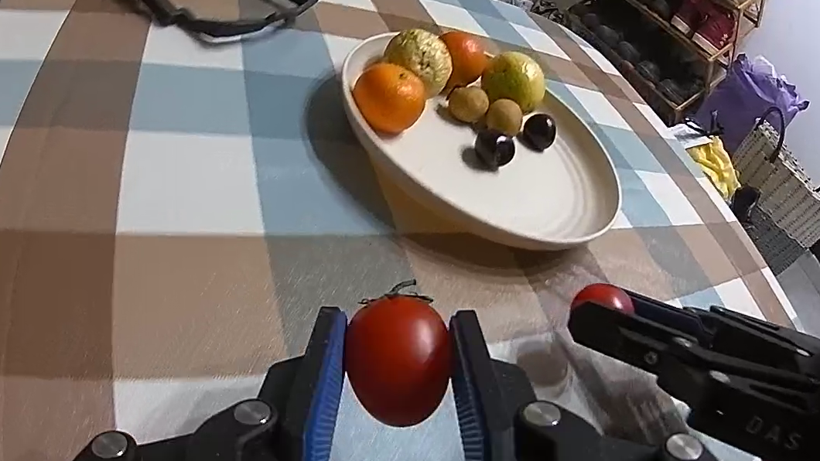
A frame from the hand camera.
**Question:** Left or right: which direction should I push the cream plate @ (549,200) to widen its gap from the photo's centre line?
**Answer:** right

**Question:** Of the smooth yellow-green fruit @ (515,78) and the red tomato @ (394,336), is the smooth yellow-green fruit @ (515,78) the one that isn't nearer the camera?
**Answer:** yes

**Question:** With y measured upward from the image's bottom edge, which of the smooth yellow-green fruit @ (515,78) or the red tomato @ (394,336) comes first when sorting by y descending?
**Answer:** the smooth yellow-green fruit

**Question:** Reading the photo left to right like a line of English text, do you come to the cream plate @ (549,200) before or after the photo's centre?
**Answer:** after

